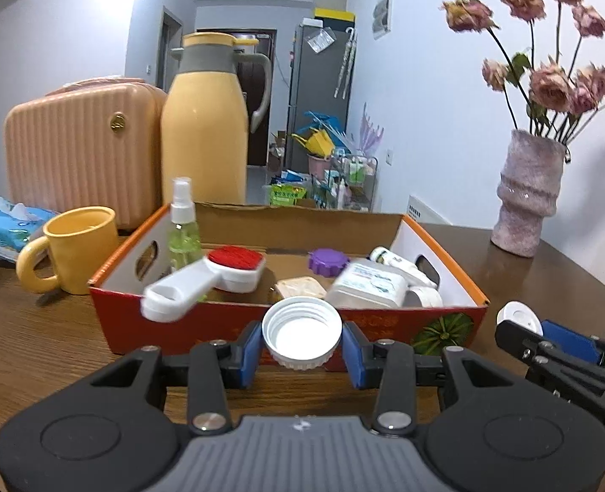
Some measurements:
Q1. Length of the straight line joining pixel <185, 4> and pixel <209, 40>, in cm? Just the number.
A1. 417.6

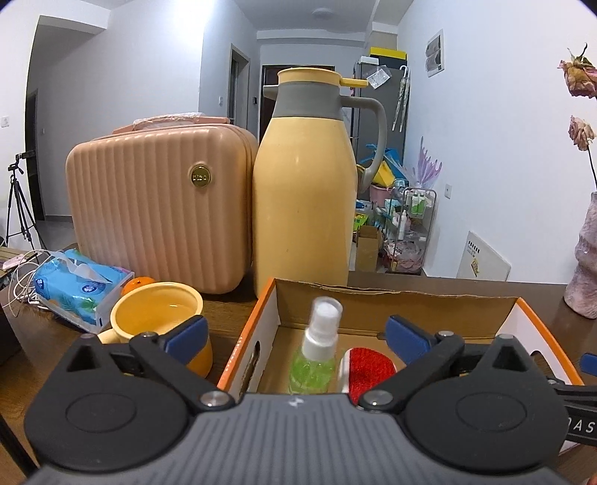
Q2. Length of the straight line joining pixel <290, 117> and pixel <498, 162>, in cm? Just the number.
A2. 119.2

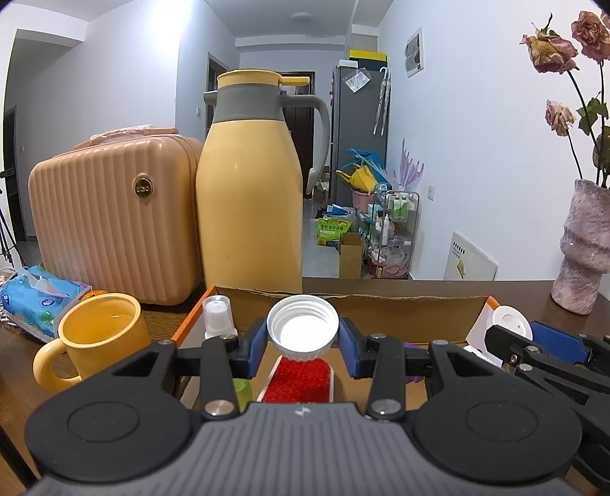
Q3. Length of the straight line joining pixel <260, 60> and pixel <336, 237>, in cm? Just the number.
A3. 320.9

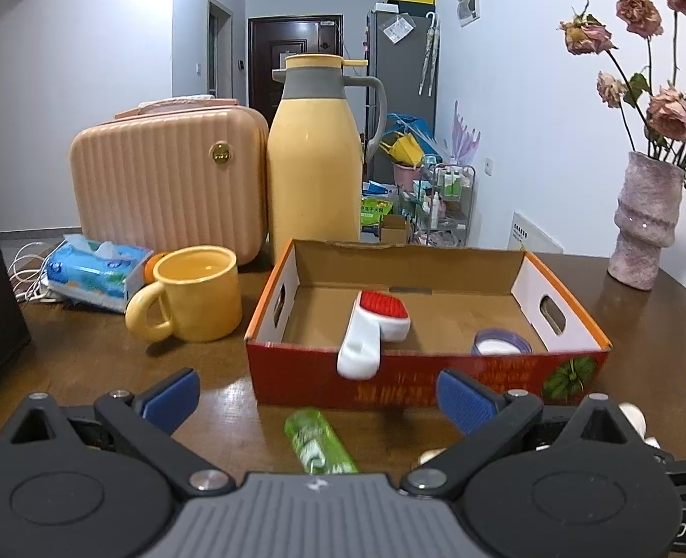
Q4. Length of the straight line joining pixel <48, 332> and pixel <17, 186>, in cm? Just the number.
A4. 343.7

